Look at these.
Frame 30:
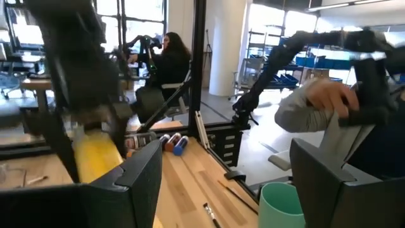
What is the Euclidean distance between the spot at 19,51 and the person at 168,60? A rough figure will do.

The distance separating the spot at 19,51 and the person at 168,60 is roughly 9 feet.

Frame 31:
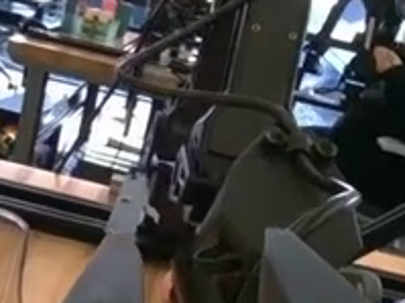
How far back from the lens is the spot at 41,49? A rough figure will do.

The scene depth at the spot at 41,49 is 6 feet.

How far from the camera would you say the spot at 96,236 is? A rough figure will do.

The estimated depth of the spot at 96,236 from the camera is 2 feet.

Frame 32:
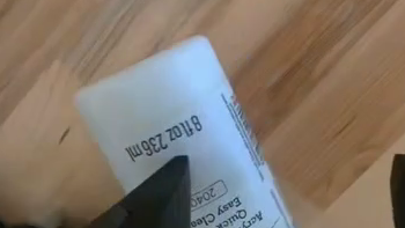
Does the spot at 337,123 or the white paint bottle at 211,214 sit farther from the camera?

Of the spot at 337,123 and the white paint bottle at 211,214, the more distant from the viewpoint is the spot at 337,123.

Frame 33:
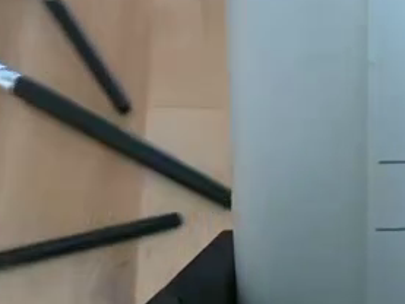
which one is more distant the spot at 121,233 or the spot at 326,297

Comparing the spot at 121,233 with the spot at 326,297, the object at greater depth is the spot at 121,233.

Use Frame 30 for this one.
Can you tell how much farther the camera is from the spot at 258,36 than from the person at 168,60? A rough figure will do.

With the person at 168,60 set to zero depth, the spot at 258,36 sits at 8 feet.

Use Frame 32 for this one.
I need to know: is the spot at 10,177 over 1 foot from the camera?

No.

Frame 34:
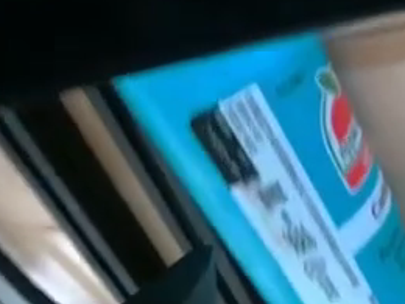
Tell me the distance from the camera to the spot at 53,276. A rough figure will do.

From the lens, the spot at 53,276 is about 1 foot away.

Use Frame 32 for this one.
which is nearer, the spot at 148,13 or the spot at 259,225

In the comparison between the spot at 148,13 and the spot at 259,225, the closer to the camera is the spot at 259,225.

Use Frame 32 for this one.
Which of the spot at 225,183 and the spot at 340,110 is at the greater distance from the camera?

Looking at the spot at 225,183 and the spot at 340,110, the one further back is the spot at 340,110.

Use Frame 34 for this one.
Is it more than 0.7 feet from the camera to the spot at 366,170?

No.

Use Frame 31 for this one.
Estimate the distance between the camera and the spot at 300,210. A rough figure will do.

The spot at 300,210 is at a depth of 1 foot.

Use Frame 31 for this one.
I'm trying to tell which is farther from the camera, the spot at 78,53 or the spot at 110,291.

Out of the spot at 78,53 and the spot at 110,291, the one further from the camera is the spot at 78,53.

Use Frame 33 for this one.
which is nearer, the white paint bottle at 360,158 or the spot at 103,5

Of the white paint bottle at 360,158 and the spot at 103,5, the lower depth value goes to the white paint bottle at 360,158.

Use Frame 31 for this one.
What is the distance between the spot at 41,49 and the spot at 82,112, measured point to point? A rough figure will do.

The spot at 41,49 and the spot at 82,112 sit about 3 feet from each other.

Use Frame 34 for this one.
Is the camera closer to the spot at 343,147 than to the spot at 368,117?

Yes.

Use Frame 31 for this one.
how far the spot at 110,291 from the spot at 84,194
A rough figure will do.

The distance from the spot at 110,291 to the spot at 84,194 is 2 feet.

